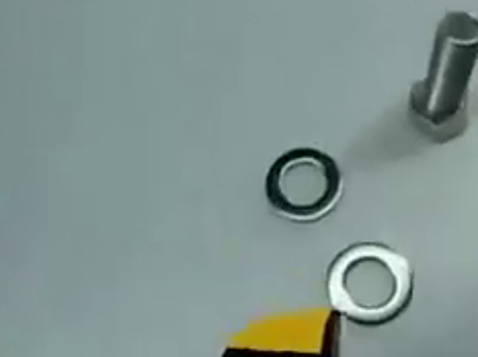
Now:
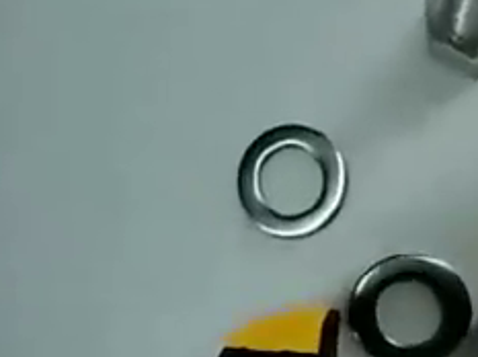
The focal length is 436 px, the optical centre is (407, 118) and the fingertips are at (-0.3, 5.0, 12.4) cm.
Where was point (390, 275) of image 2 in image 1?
[361, 257]
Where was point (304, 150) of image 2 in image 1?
[317, 167]
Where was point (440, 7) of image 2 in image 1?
[421, 92]
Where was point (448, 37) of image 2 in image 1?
[423, 111]
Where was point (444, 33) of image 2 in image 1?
[421, 108]
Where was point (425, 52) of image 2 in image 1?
[406, 117]
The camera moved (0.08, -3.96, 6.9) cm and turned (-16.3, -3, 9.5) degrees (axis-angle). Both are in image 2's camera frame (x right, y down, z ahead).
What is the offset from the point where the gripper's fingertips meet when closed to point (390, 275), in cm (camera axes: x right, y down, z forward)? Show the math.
Same point in image 1: (361, 257)
Lens distortion: small
Corrected for the turn = (361, 257) rotated by (16.3, 3, -9.5) degrees = (398, 132)
Parallax in y = 132 - 275 = -143 px
Pixels from centre = 132 - 118 = 14 px
Depth = (focal length · move down - pixels from centre · move ahead) / parallax = (436 · (-3.96) - 14 · 6.9) / (-143) = (-1726.56 - 96.6) / (-143) = -1823.16 / (-143) = 12.7 cm
Right of the camera ≈ -0.5 cm
Down from the camera ≈ 4.8 cm
From the fingertips = (right, down, depth) - fingertips = (-0.5, 4.8, 12.7) - (-0.3, 5.0, 12.4) = (-0.2, -0.2, 0.3) cm
Is that point where the fingertips would close? yes
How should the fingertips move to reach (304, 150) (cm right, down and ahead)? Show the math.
Same point in image 1: (317, 167)
Lens distortion: small
Corrected for the turn = (317, 167) rotated by (16.3, 3, -9.5) degrees = (339, 55)
Parallax in y = 55 - 150 = -95 px
Pixels from centre = 55 - 118 = -63 px
Depth = (focal length · move down - pixels from centre · move ahead) / parallax = (436 · (-3.96) - (-63) · 6.9) / (-95) = (-1726.56 - (-434.7)) / (-95) = -1291.86 / (-95) = 13.6 cm
Right of the camera = (x - centre x) · depth / focal length = (304 - 407) · 13.6 / 436 = -3.2 cm
Down from the camera = (y - centre y) · depth / focal length = (150 - 118) · 13.6 / 436 = 1.0 cm
From the fingertips = (right, down, depth) - fingertips = (-3.2, 1.0, 13.6) - (-0.3, 5.0, 12.4) = (-2.9, -4.0, 1.2) cm
Is that point where the fingertips would close? no
